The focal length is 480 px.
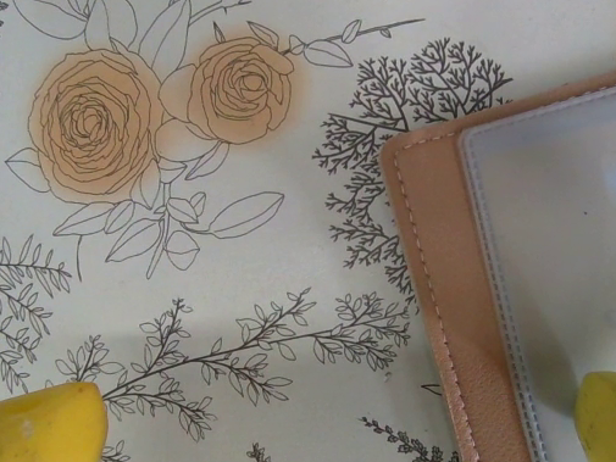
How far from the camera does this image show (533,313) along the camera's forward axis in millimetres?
99

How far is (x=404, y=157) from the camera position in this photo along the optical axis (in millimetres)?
102

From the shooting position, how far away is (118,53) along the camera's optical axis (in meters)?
0.12

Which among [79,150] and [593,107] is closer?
[593,107]

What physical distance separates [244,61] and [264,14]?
0.040 ft

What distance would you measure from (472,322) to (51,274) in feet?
0.36

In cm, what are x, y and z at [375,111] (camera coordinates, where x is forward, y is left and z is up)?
(10.8, -1.5, 2.7)

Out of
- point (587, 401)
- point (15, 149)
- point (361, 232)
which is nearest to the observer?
point (587, 401)

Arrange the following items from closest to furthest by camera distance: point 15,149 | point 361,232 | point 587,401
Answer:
point 587,401 < point 361,232 < point 15,149

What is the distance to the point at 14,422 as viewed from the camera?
0.08 m

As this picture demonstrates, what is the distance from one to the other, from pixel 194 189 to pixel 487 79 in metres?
0.07

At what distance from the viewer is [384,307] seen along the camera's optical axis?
0.355ft

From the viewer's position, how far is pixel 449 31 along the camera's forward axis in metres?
0.10

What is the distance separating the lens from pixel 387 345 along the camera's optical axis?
10.8cm

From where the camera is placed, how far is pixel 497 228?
0.10 meters

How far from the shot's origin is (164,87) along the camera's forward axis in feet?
0.40

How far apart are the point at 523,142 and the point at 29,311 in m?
0.13

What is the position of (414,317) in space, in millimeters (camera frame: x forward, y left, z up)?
(107, -24, -20)

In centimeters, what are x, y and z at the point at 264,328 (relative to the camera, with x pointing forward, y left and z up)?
(11.6, 1.0, -2.4)

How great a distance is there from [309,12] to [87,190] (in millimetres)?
73

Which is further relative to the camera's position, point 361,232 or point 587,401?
point 361,232

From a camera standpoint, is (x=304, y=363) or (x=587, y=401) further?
(x=304, y=363)

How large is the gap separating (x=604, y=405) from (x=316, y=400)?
0.197ft
